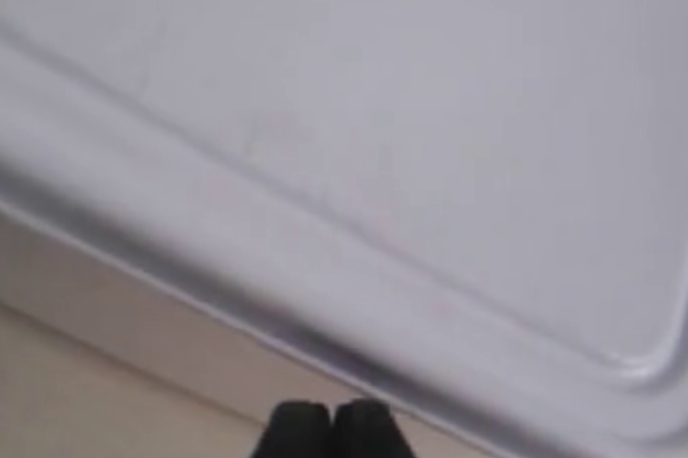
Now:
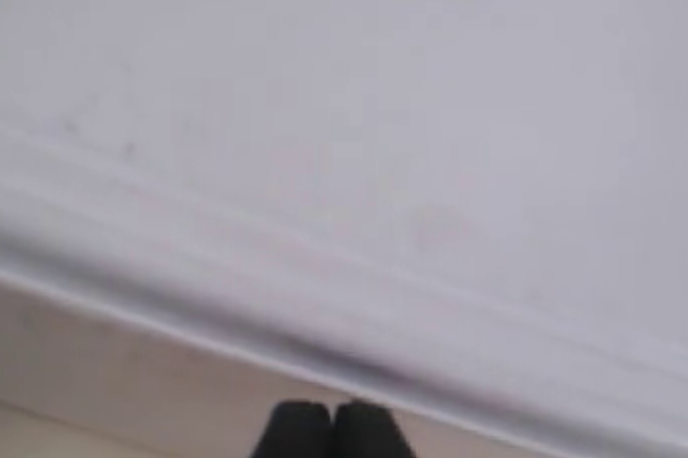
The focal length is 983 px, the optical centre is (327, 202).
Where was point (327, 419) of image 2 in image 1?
on the gripper
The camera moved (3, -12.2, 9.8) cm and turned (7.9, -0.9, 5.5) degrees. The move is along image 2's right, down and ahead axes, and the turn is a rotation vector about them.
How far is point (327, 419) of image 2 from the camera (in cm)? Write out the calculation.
Match in image 1: it moves with the camera, so can't triangulate
Estimated depth ≈ 10.9 cm
